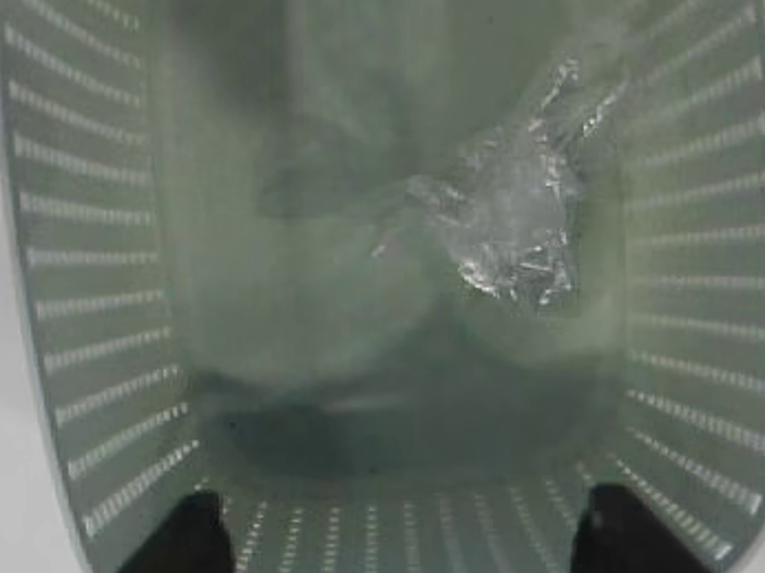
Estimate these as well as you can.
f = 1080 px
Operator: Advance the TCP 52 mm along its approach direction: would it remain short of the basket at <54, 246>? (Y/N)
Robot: Y.
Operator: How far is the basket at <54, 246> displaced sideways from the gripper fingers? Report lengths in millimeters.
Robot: Approximately 72 mm to the left.
